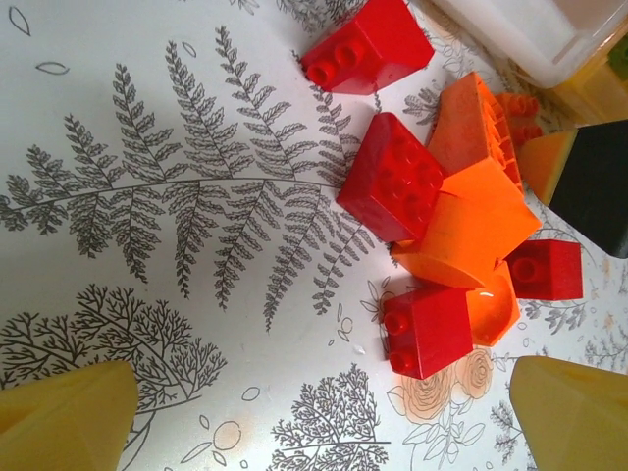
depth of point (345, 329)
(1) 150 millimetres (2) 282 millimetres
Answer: 1
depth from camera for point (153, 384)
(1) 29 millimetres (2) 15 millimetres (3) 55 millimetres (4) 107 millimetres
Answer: 4
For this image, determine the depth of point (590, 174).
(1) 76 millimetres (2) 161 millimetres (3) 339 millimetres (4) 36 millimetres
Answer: 2
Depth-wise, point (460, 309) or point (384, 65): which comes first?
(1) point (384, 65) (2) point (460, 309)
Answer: 1
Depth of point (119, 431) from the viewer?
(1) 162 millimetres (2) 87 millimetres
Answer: 2
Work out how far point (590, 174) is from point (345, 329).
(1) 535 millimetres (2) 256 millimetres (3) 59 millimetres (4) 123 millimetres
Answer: 4
